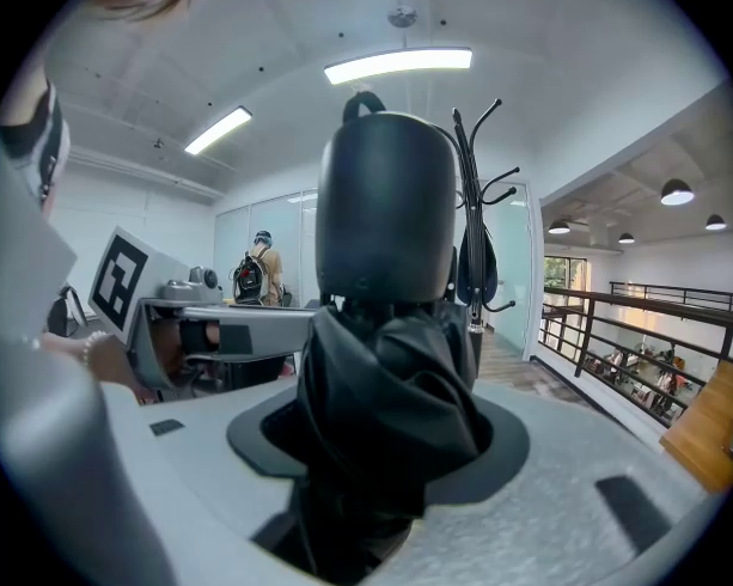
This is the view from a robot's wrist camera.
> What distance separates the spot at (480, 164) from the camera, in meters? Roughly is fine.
1.72
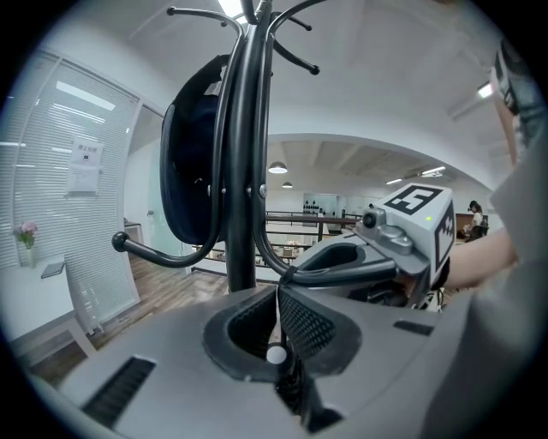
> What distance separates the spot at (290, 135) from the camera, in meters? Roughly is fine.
1.59
